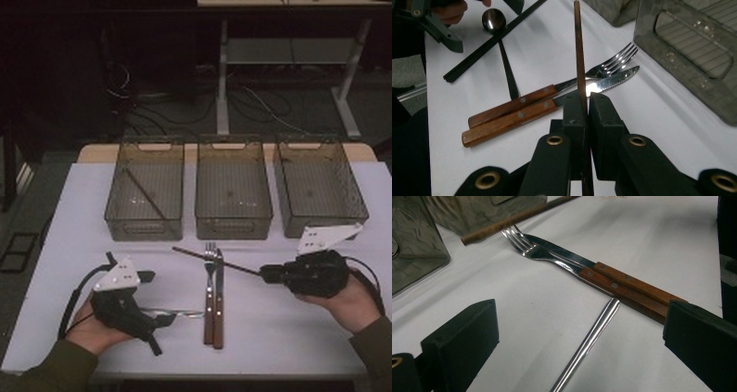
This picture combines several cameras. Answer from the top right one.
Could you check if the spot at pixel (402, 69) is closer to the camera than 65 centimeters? no
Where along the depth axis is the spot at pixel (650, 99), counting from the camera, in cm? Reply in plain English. The spot at pixel (650, 99) has a depth from the camera of 20.9 centimeters.
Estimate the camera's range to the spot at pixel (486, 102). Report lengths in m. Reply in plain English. In this image, the depth of the spot at pixel (486, 102) is roughly 0.236 meters.
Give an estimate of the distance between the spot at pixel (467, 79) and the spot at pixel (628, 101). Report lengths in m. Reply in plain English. The spot at pixel (467, 79) and the spot at pixel (628, 101) are 0.203 meters apart.
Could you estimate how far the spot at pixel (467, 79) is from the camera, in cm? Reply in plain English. The camera sees the spot at pixel (467, 79) at a depth of 26.2 centimeters.
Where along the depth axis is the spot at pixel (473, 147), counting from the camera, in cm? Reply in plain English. The spot at pixel (473, 147) sits 20.5 centimeters from the camera.
